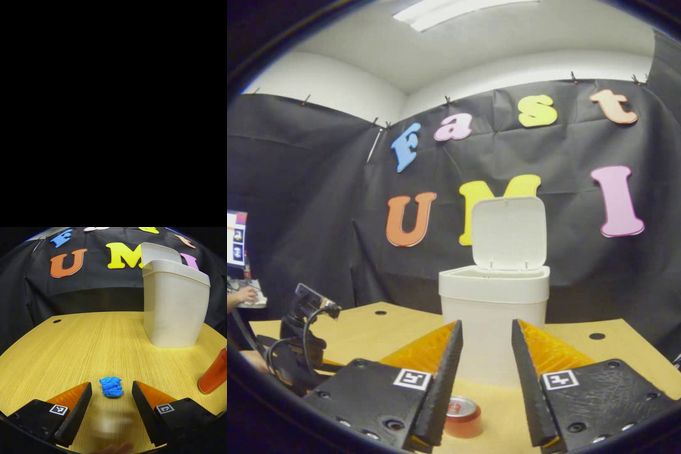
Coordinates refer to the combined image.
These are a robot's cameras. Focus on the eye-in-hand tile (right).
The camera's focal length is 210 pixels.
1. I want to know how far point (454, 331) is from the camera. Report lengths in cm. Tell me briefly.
Point (454, 331) lies at roughly 12.3 cm from the camera.
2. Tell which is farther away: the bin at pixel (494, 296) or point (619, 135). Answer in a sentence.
Between the bin at pixel (494, 296) and point (619, 135), the more distant from the lens is point (619, 135).
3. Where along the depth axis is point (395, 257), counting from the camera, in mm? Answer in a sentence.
The estimated depth of point (395, 257) from the camera is 996 mm.
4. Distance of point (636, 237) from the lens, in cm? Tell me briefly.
The camera is separated from point (636, 237) by 46.9 cm.
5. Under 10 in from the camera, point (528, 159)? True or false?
False
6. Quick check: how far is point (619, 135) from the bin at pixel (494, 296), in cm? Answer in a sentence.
Measured point to point, point (619, 135) and the bin at pixel (494, 296) are 85.5 cm apart.
